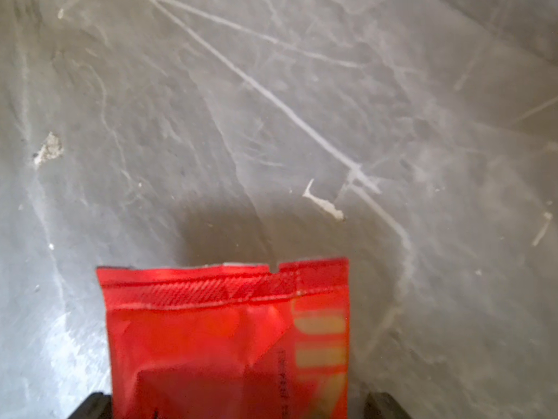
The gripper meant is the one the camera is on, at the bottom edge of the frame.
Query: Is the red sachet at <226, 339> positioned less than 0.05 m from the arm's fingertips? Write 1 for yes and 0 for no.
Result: 1
